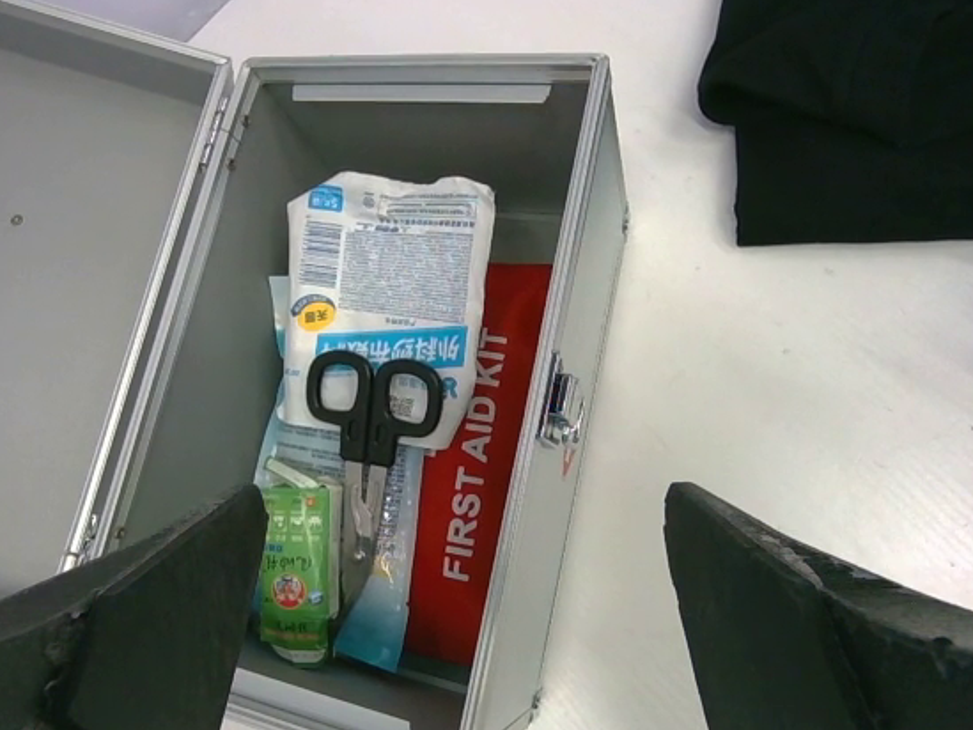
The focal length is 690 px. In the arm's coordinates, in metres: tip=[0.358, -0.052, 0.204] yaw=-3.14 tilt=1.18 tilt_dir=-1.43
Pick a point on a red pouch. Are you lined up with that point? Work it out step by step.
Red pouch: at (467, 477)
Where the gripper would land, going straight down: (590, 555)
Error right in the image: about -0.048 m
Error up in the image: about 0.033 m
Image right, in the arm's axes = (cos(yaw), sin(yaw)) = (cos(-3.14), sin(-3.14)) = (-1.000, -0.002)
Image up, in the arm's axes = (-sin(yaw), cos(yaw)) = (0.002, -1.000)
Move = error right * image right + error up * image up = -0.048 * (-1.000, -0.002) + 0.033 * (0.002, -1.000) = (0.048, -0.033) m
Goal = tip + move = (0.358, -0.052) + (0.048, -0.033) = (0.406, -0.085) m
Length of the move = sqrt(0.048^2 + (-0.033)^2) = 0.058 m
Lined up (within 0.02 m)? 0.058 >= 0.02, so no
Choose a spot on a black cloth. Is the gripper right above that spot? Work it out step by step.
Black cloth: at (876, 100)
Where the gripper would land, going straight down: (590, 555)
Error right in the image: about 0.140 m
Error up in the image: about 0.191 m
Image right, in the arm's axes = (cos(yaw), sin(yaw)) = (cos(-3.14), sin(-3.14)) = (-1.000, -0.002)
Image up, in the arm's axes = (-sin(yaw), cos(yaw)) = (0.002, -1.000)
Move = error right * image right + error up * image up = 0.140 * (-1.000, -0.002) + 0.191 * (0.002, -1.000) = (-0.140, -0.191) m
Goal = tip + move = (0.358, -0.052) + (-0.140, -0.191) = (0.218, -0.243) m
Length of the move = sqrt((-0.140)^2 + (-0.191)^2) = 0.237 m
Lined up (within 0.02 m)? 0.237 >= 0.02, so no
